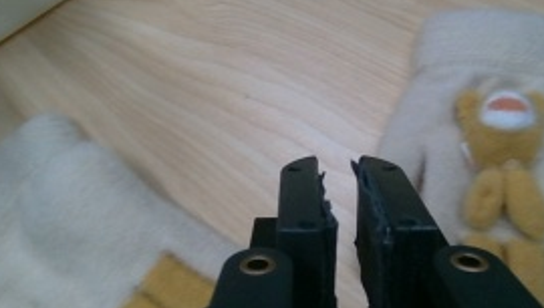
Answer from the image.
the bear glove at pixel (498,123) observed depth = 18.1 centimetres
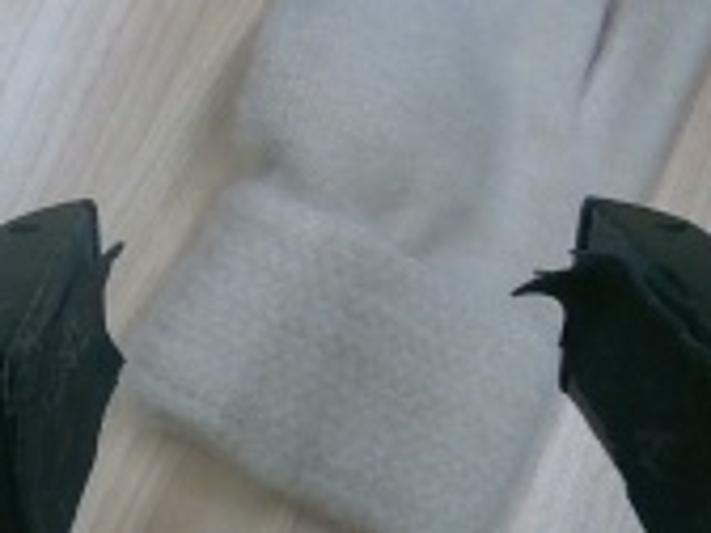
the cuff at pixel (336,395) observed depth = 16.8 centimetres
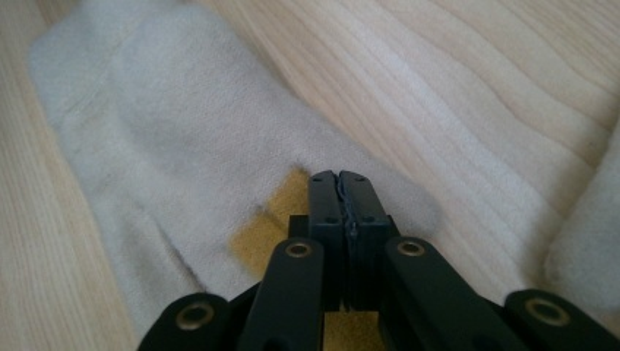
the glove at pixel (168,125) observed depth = 10.3 centimetres
